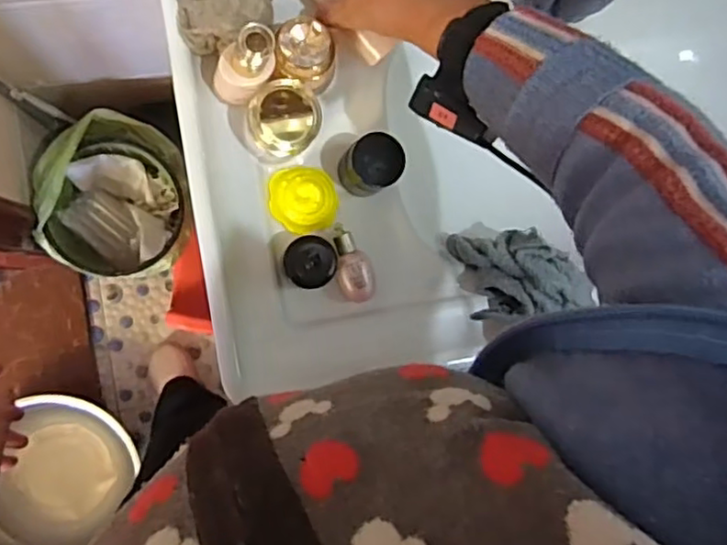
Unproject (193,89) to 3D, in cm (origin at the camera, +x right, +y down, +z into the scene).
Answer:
(-14.7, -15.8, 55.6)

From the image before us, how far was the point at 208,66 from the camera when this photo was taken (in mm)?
572

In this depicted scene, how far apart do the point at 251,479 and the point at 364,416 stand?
2.11 inches

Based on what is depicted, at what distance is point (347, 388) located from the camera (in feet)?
1.02

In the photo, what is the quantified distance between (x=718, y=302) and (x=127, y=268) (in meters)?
0.97

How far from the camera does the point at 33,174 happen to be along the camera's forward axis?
100.6cm

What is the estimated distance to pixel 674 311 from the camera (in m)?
0.22

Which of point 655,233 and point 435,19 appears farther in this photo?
point 435,19

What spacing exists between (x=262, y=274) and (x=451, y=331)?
18.8cm

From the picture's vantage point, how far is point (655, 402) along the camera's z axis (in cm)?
21.5

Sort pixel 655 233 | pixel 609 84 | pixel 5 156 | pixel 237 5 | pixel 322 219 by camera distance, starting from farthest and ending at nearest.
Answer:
1. pixel 5 156
2. pixel 322 219
3. pixel 237 5
4. pixel 609 84
5. pixel 655 233

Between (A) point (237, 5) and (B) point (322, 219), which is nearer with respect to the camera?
(A) point (237, 5)

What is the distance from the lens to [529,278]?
582 millimetres

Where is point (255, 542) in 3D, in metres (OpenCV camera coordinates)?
(-0.038, 0.096, 0.231)

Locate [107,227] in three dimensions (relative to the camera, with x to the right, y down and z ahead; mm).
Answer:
(-428, -76, 1082)

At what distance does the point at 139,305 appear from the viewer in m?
1.30

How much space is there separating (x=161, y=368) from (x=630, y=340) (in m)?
1.16

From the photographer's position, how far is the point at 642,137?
343 mm

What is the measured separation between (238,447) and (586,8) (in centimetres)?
48.0

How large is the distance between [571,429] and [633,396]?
0.084 feet

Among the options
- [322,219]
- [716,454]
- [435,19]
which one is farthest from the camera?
[322,219]

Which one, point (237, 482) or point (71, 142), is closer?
point (237, 482)

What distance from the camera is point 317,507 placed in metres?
0.24
